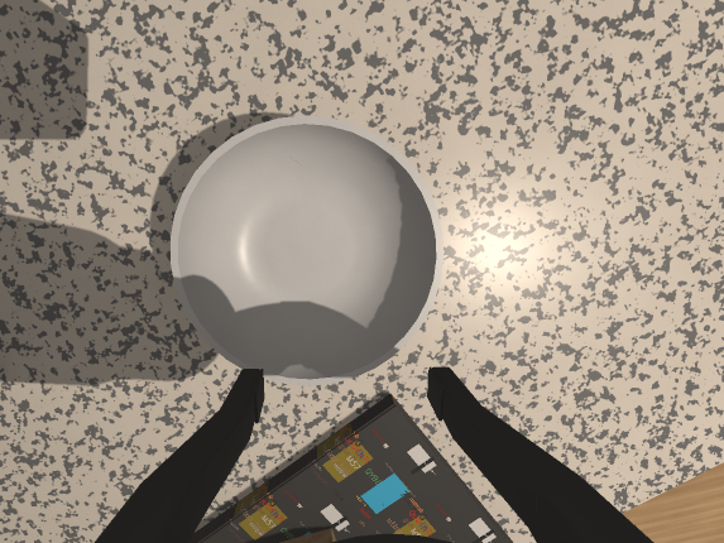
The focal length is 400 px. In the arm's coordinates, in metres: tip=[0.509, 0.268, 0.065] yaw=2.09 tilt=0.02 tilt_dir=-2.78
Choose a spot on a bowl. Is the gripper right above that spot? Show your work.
Bowl: at (307, 250)
Where the gripper would land: (344, 368)
Offset right in the image ≈ -0.016 m
Offset up in the image ≈ 0.048 m
Image right, in the arm's axes = (cos(yaw), sin(yaw)) = (cos(2.09), sin(2.09)) = (-0.496, 0.868)
Image up, in the arm's axes = (-sin(yaw), cos(yaw)) = (-0.868, -0.496)
Move = offset right × image right + offset up × image up = -0.016 × (-0.496, 0.868) + 0.048 × (-0.868, -0.496) = (-0.034, -0.038) m
Goal = tip + move = (0.509, 0.268) + (-0.034, -0.038) = (0.475, 0.230) m
Length of the move = √((-0.034)² + (-0.038)²) = 0.051 m
Lined up (within 0.02 m)? 0.051 ≥ 0.02, so no
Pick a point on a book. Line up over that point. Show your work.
Book: at (353, 498)
Where the gripper would land: (344, 368)
Offset right in the image ≈ 0.006 m
Offset up in the image ≈ -0.082 m
Image right, in the arm's axes = (cos(yaw), sin(yaw)) = (cos(2.09), sin(2.09)) = (-0.496, 0.868)
Image up, in the arm's axes = (-sin(yaw), cos(yaw)) = (-0.868, -0.496)
Move = offset right × image right + offset up × image up = 0.006 × (-0.496, 0.868) + (-0.082) × (-0.868, -0.496) = (0.068, 0.046) m
Goal = tip + move = (0.509, 0.268) + (0.068, 0.046) = (0.577, 0.314) m
Length of the move = √(0.068² + 0.046²) = 0.082 m
Already lined up (within 0.02 m)? 0.082 ≥ 0.02, so no
